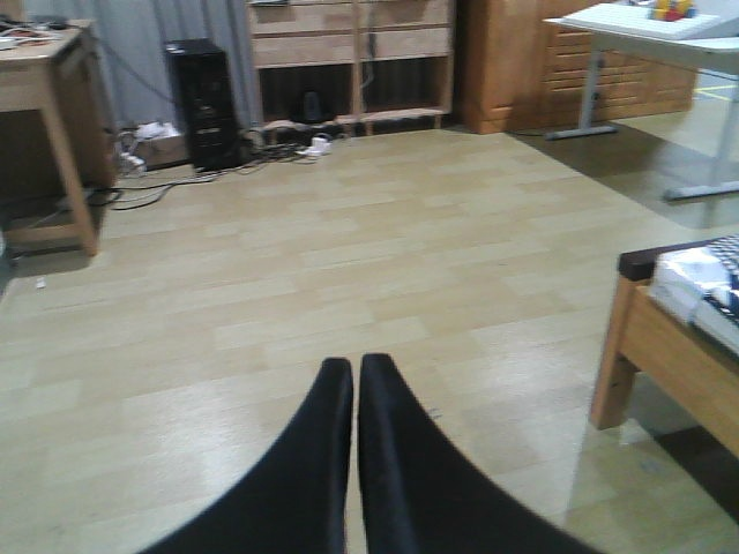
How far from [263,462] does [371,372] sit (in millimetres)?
36

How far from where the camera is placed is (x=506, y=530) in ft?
0.20

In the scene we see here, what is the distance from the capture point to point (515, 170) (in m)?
2.90

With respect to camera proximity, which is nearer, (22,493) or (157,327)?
(22,493)

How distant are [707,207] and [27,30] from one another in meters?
2.81

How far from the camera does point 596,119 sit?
3650 mm

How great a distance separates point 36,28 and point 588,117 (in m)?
2.86

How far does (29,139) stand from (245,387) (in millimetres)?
1911

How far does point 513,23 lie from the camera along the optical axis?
3.19 metres

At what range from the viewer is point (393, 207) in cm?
252.7

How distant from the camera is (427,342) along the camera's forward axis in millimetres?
1636

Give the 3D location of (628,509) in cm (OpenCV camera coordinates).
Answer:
(53.6, 50.7, 113.1)

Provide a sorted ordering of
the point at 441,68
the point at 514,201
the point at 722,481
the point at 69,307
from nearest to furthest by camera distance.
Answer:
the point at 722,481 < the point at 69,307 < the point at 514,201 < the point at 441,68

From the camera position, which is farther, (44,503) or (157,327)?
(157,327)

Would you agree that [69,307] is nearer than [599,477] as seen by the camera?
No

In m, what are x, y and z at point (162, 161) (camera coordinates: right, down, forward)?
(-1.041, -0.492, 3.064)

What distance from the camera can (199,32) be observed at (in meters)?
3.35

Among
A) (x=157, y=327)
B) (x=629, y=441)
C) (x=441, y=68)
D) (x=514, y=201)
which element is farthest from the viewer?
(x=441, y=68)

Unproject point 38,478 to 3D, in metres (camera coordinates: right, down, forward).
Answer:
(-0.694, 0.494, 1.252)

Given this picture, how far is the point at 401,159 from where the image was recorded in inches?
122.30

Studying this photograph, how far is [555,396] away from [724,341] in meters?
0.54

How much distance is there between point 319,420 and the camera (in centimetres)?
8.8

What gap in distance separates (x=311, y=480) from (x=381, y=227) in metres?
2.28
